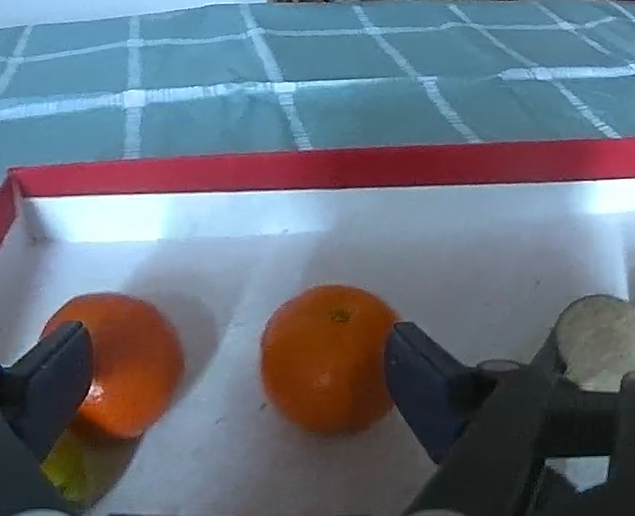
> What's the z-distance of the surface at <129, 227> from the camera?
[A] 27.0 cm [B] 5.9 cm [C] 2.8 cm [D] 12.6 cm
A
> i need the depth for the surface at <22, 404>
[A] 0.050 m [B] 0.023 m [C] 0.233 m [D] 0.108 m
D
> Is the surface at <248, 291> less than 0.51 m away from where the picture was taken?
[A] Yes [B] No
A
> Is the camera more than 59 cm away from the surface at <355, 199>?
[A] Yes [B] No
B
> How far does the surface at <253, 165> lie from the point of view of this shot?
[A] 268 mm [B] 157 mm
A
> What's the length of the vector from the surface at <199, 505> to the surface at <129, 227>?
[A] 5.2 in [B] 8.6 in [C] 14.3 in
A
